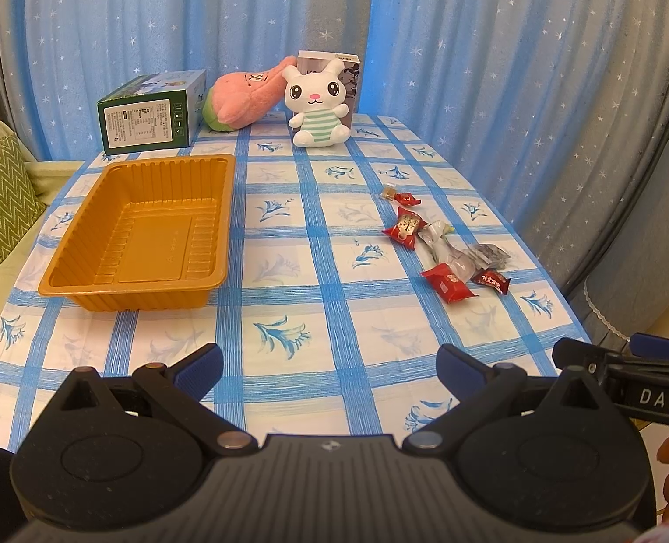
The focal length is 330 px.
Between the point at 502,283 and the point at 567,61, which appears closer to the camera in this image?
the point at 502,283

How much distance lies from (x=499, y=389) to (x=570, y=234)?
1387mm

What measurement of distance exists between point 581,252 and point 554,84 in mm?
709

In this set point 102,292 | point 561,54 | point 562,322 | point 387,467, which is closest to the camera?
point 387,467

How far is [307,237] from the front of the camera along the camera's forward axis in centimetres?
44.3

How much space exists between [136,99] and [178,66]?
395 millimetres

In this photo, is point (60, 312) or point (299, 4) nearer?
point (60, 312)

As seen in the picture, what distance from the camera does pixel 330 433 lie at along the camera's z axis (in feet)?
0.855

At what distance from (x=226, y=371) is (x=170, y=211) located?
278 millimetres

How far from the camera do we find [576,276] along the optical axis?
3.846 feet

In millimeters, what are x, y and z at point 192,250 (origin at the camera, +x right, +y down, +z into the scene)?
(-183, -27, 394)

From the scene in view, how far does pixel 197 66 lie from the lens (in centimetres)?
79.3

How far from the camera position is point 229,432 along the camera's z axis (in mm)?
62

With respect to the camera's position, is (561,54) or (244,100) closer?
(244,100)

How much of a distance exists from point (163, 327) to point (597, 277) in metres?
1.440

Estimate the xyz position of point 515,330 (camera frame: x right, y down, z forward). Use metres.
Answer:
(0.229, 0.075, 0.366)

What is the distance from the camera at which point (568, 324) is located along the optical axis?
37.9 cm

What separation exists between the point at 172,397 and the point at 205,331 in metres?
0.261

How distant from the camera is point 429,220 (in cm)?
51.5

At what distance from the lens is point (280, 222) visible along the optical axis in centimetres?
46.0

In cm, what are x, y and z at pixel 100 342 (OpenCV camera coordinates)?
(-24.8, 7.7, 27.8)

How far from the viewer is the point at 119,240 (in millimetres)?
385

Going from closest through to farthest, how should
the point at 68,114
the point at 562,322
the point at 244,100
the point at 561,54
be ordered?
1. the point at 562,322
2. the point at 244,100
3. the point at 561,54
4. the point at 68,114
